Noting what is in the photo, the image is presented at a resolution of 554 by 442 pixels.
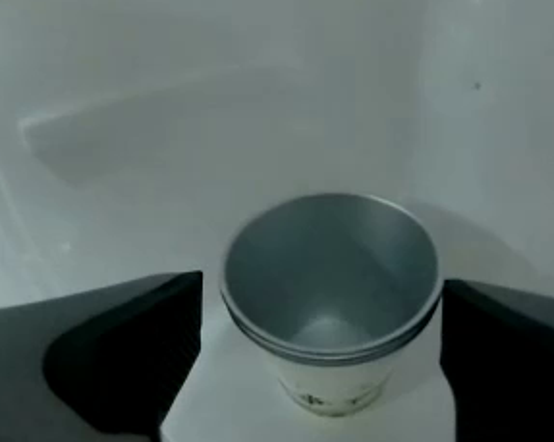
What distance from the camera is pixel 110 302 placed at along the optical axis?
6.6 centimetres

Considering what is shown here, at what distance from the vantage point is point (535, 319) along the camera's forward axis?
0.166ft

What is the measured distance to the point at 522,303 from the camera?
58 millimetres

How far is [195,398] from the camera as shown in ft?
0.767

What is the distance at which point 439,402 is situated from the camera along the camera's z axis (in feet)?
0.637
